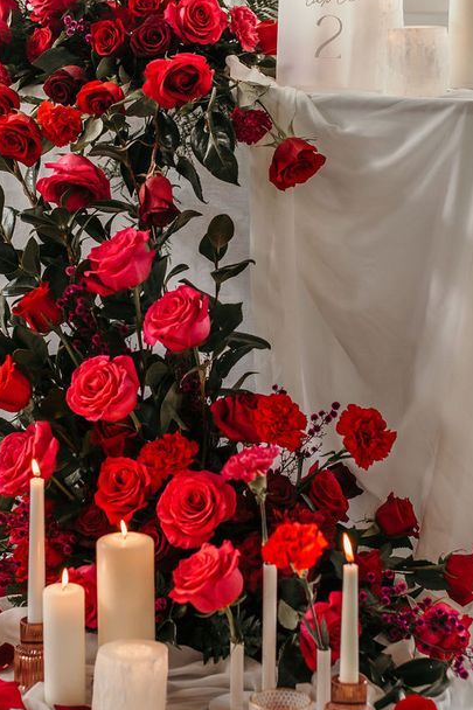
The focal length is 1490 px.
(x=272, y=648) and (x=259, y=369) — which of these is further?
(x=259, y=369)

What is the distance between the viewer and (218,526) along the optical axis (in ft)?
5.78

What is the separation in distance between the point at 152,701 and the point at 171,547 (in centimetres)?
26

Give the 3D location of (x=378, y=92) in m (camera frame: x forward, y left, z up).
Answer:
(1.89, -0.18, 0.34)

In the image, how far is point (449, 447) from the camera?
186 centimetres

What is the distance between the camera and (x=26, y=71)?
2.03 meters

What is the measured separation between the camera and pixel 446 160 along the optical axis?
6.00 feet

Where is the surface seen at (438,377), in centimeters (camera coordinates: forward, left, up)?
(186, -25, -3)

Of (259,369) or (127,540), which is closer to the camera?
(127,540)

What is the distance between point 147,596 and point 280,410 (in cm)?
25

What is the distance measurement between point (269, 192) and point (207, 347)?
236 millimetres

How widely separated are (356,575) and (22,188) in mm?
938

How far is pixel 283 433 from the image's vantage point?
66.4 inches

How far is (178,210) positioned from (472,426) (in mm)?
447

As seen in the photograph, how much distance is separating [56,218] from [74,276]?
0.25ft

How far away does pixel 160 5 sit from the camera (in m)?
1.85

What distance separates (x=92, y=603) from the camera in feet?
5.87

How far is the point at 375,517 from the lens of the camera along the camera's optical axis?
182 centimetres

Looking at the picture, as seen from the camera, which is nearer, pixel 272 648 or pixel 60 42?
pixel 272 648

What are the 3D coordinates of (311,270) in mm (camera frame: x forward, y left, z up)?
(1948, -98, 111)

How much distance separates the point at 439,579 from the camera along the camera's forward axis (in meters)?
1.75
